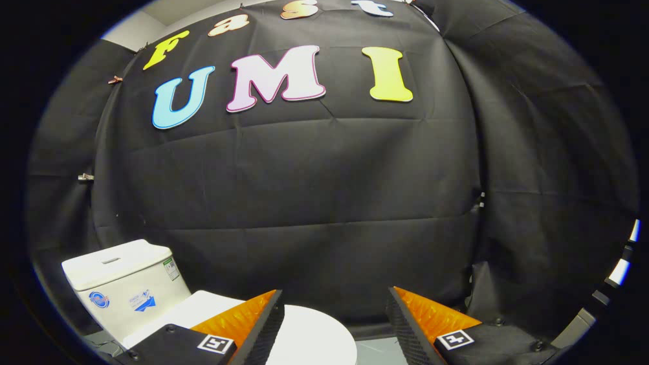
What distance separates the spot at (x=319, y=288) from the camera?
(a) 0.683 meters
(b) 1.037 meters
Answer: a
Depth of the spot at (x=489, y=250) from the viewer?
(a) 0.419 meters
(b) 0.291 meters
(c) 0.870 meters
(d) 0.604 meters
Answer: d
What's the camera depth reading for the spot at (x=368, y=279)?
(a) 0.470 meters
(b) 0.322 meters
(c) 0.685 meters
Answer: c
